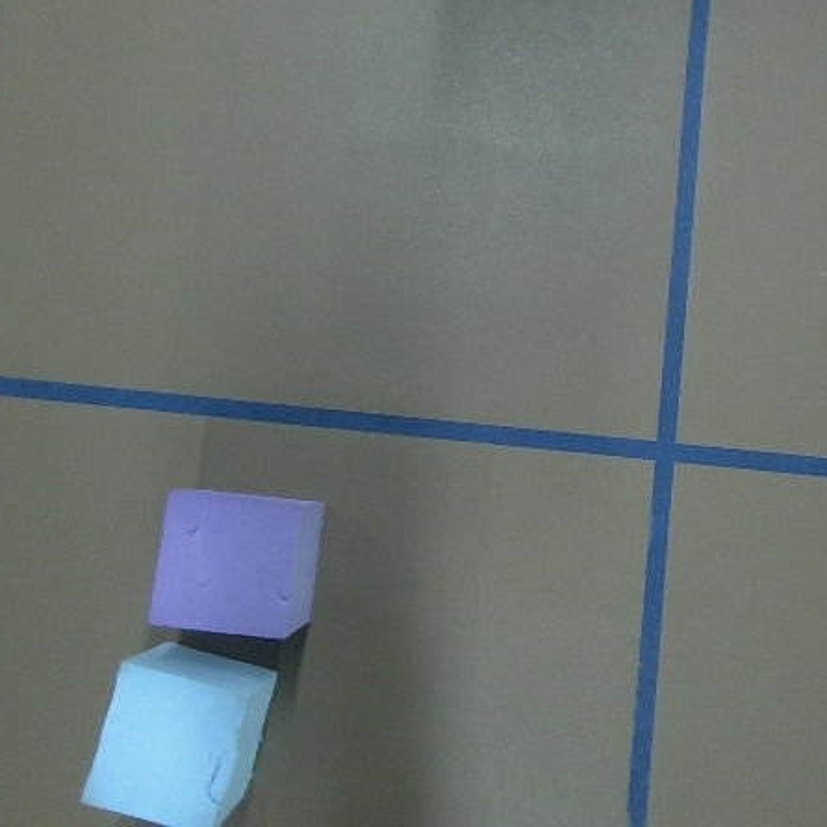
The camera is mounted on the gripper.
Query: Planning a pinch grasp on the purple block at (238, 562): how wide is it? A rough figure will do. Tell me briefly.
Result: Roughly 7 centimetres.
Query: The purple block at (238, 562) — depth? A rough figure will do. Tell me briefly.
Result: Estimated at 38 centimetres.
